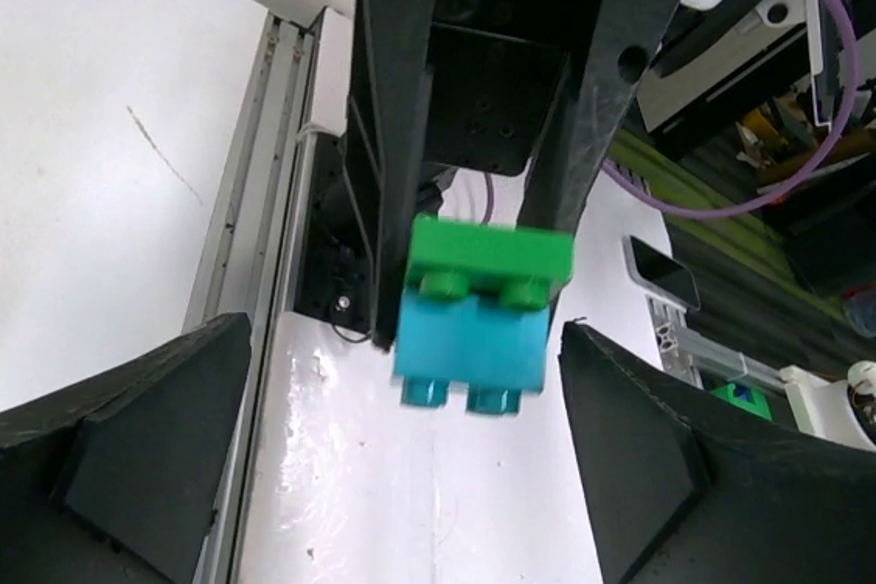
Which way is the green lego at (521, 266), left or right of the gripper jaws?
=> For the green lego at (521, 266), it's right.
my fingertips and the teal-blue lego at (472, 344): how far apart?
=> About 29 mm.
